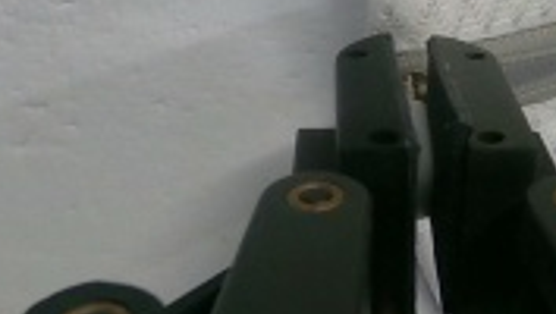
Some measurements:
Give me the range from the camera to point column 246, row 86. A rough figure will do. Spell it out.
One hundred twenty-five millimetres.
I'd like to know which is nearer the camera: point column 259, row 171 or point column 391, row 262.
Point column 391, row 262.
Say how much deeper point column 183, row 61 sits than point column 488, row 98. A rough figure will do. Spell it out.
Thirty-eight millimetres.
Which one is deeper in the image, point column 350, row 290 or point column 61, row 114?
Point column 61, row 114.
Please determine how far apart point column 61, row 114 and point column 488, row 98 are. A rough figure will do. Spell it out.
Sixty-nine millimetres.
